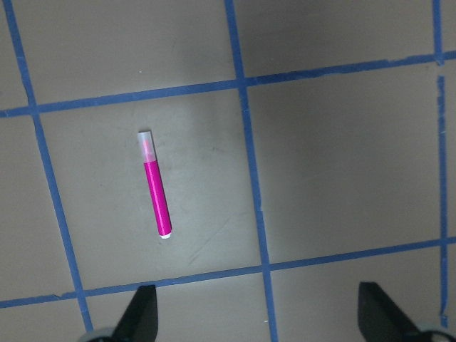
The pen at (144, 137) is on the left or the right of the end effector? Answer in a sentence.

To grasp the pen, the jaws have to slide left.

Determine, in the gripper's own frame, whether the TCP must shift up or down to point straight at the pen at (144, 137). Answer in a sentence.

In the tool frame, pointing straight at the pen at (144, 137) requires the gripper to move up.

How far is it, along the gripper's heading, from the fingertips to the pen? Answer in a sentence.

Along the tool axis, the pen sits beyond the tool tip by 0.236 meters.

